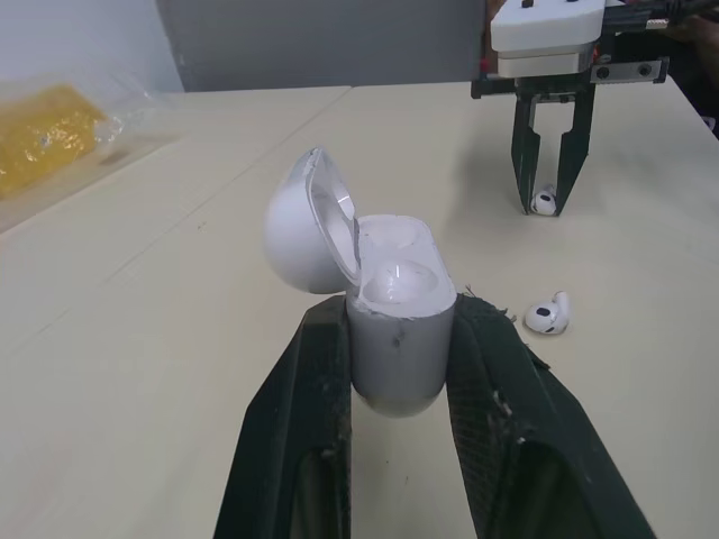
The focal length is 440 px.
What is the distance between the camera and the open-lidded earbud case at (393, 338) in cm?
~7.8 cm
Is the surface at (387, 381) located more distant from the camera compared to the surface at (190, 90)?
no
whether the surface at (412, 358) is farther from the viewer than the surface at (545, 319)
no
